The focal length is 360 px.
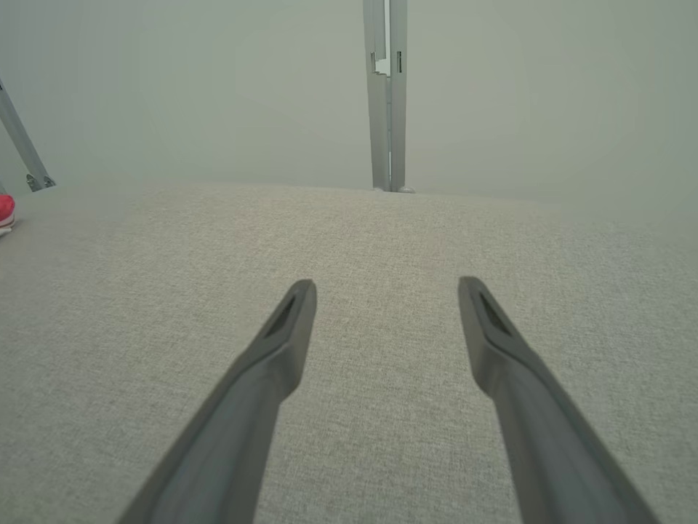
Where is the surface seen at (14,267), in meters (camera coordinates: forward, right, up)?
(0.364, -0.330, -0.005)

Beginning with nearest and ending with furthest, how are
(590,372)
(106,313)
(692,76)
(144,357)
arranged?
1. (590,372)
2. (144,357)
3. (106,313)
4. (692,76)

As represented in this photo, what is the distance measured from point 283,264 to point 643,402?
0.889 feet

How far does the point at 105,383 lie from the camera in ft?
0.775

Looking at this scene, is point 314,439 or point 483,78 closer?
point 314,439

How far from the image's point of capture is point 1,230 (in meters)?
0.427

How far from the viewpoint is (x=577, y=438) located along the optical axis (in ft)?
0.194

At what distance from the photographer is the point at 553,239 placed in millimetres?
333

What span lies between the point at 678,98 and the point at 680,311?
1.781ft

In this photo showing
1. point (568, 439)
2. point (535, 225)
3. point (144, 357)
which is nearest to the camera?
point (568, 439)

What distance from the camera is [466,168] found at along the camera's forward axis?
729mm

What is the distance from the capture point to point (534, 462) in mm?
60

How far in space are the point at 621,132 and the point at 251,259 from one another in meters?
0.685

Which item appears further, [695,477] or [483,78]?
[483,78]

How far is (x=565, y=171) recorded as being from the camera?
26.43 inches

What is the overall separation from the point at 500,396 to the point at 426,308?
7.33 inches

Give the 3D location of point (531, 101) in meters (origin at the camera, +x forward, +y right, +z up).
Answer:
(0.625, 0.333, 0.293)

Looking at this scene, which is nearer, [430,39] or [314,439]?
[314,439]

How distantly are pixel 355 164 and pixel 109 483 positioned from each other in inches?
27.36

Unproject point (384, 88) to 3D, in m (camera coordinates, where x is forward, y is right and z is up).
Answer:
(0.686, 0.069, 0.336)

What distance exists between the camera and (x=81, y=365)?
25.0 cm

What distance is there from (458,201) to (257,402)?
15.89 inches

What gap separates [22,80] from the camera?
896 millimetres
